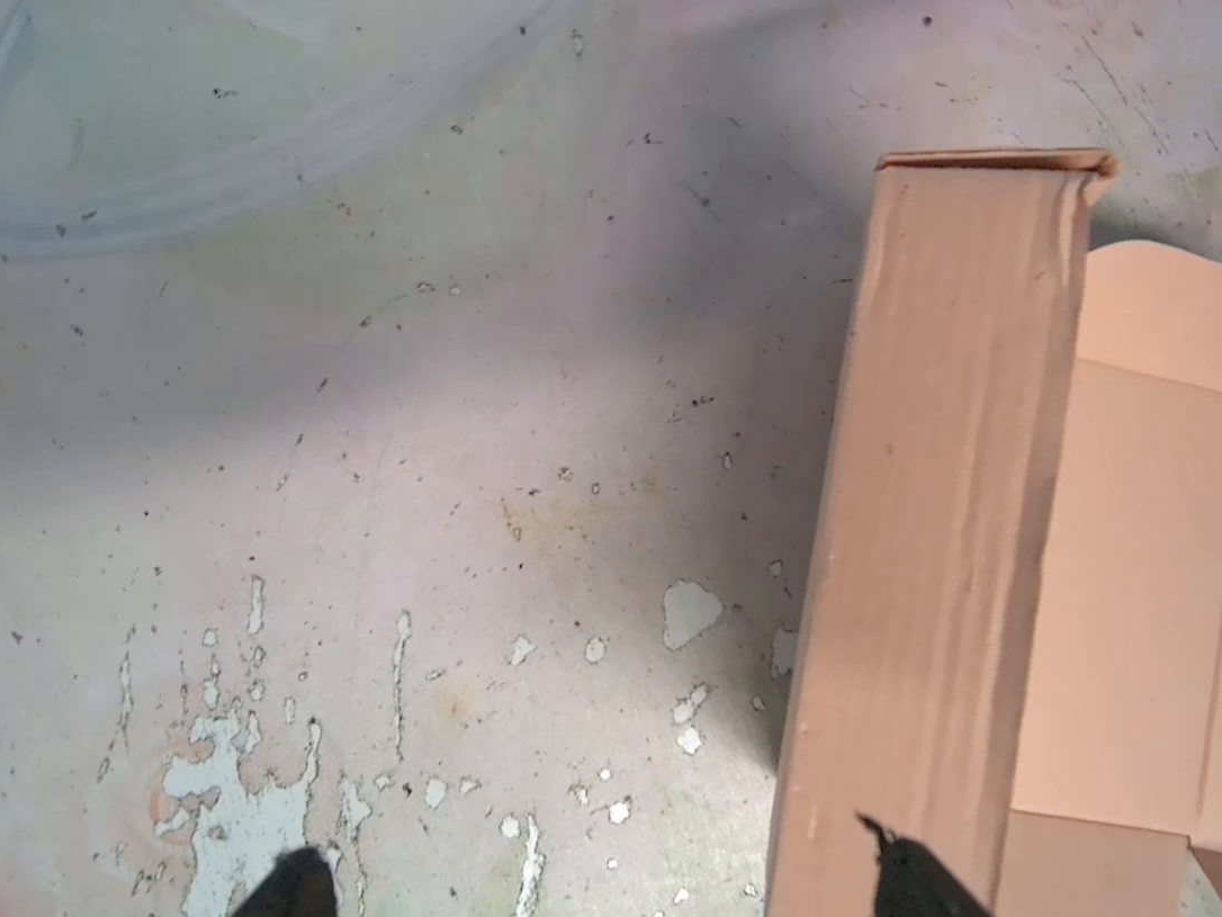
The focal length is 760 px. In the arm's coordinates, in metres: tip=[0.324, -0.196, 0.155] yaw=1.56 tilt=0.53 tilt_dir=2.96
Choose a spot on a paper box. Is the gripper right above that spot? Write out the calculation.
Paper box: at (926, 520)
Spot straight below the gripper: (558, 622)
Error right in the image ≈ 0.070 m
Error up in the image ≈ 0.036 m
Image right, in the arm's axes = (cos(yaw), sin(yaw)) = (cos(1.56), sin(1.56)) = (0.011, 1.000)
Image up, in the arm's axes = (-sin(yaw), cos(yaw)) = (-1.000, 0.011)
Move = error right * image right + error up * image up = 0.070 * (0.011, 1.000) + 0.036 * (-1.000, 0.011) = (-0.035, 0.070) m
Target = tip + move = (0.324, -0.196) + (-0.035, 0.070) = (0.289, -0.126) m
Distance to move = sqrt((-0.035)^2 + 0.070^2) = 0.078 m
Lined up (within 0.02 m)? 0.078 >= 0.02, so no
